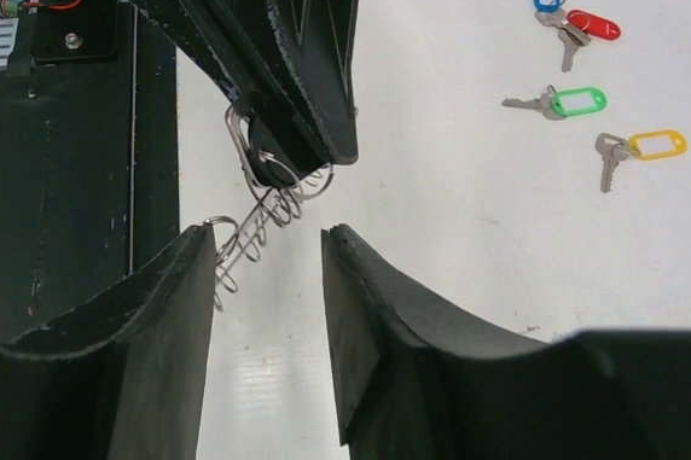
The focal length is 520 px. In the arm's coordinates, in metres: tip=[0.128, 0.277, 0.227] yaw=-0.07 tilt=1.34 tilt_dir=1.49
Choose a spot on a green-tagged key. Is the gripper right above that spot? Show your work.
Green-tagged key: pixel (582, 100)
Going straight down, the gripper lands at: (265, 348)
Offset right in the image ≈ 0.265 m
Offset up in the image ≈ 0.197 m
Image right, in the arm's axes = (cos(yaw), sin(yaw)) = (cos(-0.07), sin(-0.07)) = (0.998, -0.070)
Image up, in the arm's axes = (-sin(yaw), cos(yaw)) = (0.070, 0.998)
Move = offset right · image right + offset up · image up = 0.265 · (0.998, -0.070) + 0.197 · (0.070, 0.998) = (0.278, 0.178) m
Goal = tip + move = (0.128, 0.277) + (0.278, 0.178) = (0.406, 0.455) m
Length of the move = √(0.278² + 0.178²) = 0.330 m
Lined up (within 0.02 m)? 0.330 ≥ 0.02, so no
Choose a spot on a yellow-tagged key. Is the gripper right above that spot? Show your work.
Yellow-tagged key: pixel (654, 145)
Going straight down, the gripper lands at: (265, 348)
Offset right in the image ≈ 0.315 m
Offset up in the image ≈ 0.156 m
Image right, in the arm's axes = (cos(yaw), sin(yaw)) = (cos(-0.07), sin(-0.07)) = (0.998, -0.070)
Image up, in the arm's axes = (-sin(yaw), cos(yaw)) = (0.070, 0.998)
Move = offset right · image right + offset up · image up = 0.315 · (0.998, -0.070) + 0.156 · (0.070, 0.998) = (0.325, 0.134) m
Goal = tip + move = (0.128, 0.277) + (0.325, 0.134) = (0.453, 0.411) m
Length of the move = √(0.325² + 0.134²) = 0.352 m
Lined up (within 0.02 m)? 0.352 ≥ 0.02, so no
